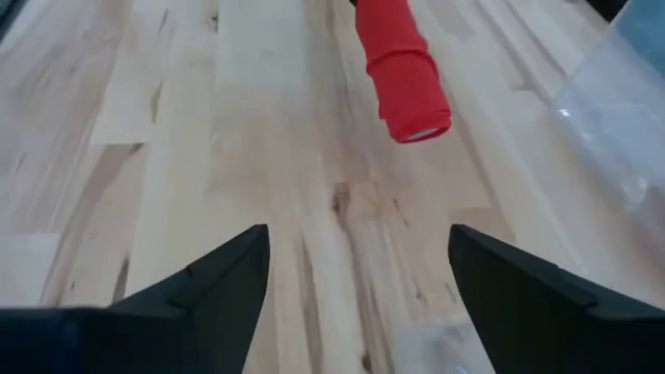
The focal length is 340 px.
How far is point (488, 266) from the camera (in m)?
0.085
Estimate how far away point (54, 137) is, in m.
0.253
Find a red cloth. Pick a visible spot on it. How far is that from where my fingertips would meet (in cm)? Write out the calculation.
Where the fingertips would meet: at (363, 242), depth ≈ 10.9 cm
Red cloth: at (414, 109), depth ≈ 21.9 cm
Ahead = object depth − fingertip depth = 21.9 − 10.9 = 11.0 cm
Right of the fingertips ≈ 4.3 cm
Down from the fingertips ≈ -6.7 cm
Distance = √(ahead² + right² + down²) = √(11.0² + 4.3² + (-6.7)²) = 13.6 cm
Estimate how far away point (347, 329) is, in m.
0.205
